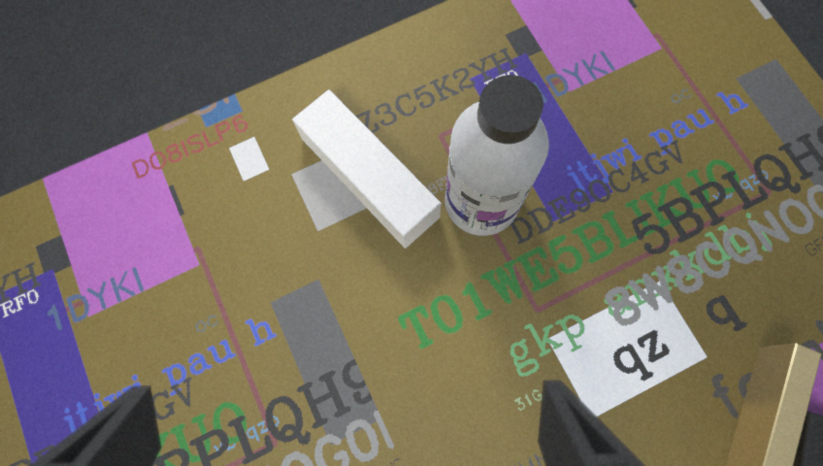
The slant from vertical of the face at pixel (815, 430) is 90°.
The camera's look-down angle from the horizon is 75°.
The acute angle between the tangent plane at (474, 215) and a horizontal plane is 90°.
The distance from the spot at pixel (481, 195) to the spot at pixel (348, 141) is 4.3 in.
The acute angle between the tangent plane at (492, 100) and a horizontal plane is 0°.
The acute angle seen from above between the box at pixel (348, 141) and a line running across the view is 48°.
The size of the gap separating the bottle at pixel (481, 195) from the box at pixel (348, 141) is 0.3 in.
